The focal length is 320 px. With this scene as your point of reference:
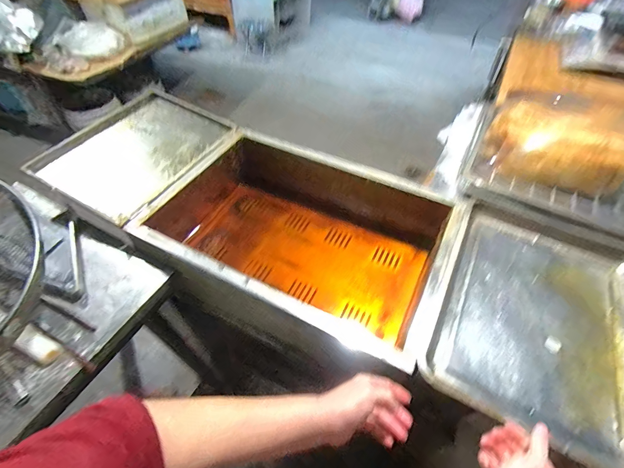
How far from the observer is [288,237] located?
2.778 ft

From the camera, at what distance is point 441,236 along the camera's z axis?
684 millimetres

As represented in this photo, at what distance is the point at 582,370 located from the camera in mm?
514

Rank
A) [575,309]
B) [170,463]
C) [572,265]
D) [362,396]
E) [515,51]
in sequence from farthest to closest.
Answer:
[515,51] > [572,265] > [575,309] > [362,396] > [170,463]

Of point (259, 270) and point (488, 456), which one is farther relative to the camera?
point (259, 270)

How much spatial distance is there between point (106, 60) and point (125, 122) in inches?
43.82

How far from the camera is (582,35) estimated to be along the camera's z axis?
128.0 cm

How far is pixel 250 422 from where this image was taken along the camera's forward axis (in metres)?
0.356

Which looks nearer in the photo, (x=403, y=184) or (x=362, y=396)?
(x=362, y=396)

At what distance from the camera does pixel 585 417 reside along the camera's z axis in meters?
0.470

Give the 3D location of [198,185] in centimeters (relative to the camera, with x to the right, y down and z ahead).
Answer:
(-28.0, -11.9, 80.0)

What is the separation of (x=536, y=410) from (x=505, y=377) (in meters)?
0.053

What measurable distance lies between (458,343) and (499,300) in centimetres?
12.3

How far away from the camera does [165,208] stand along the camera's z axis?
73.1 cm

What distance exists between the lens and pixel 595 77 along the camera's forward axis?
1.167m

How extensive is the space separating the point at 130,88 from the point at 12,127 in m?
0.889

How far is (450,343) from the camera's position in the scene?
53.5 centimetres

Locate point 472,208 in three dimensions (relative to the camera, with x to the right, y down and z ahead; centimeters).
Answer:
(34.0, -5.4, 68.4)

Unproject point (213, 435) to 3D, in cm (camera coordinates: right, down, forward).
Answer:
(-10.2, 21.0, 33.6)

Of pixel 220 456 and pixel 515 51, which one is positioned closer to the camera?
pixel 220 456

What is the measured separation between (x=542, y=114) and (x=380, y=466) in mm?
1061

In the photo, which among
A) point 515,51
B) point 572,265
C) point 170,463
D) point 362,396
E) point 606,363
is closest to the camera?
point 170,463

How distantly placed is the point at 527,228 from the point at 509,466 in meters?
0.487
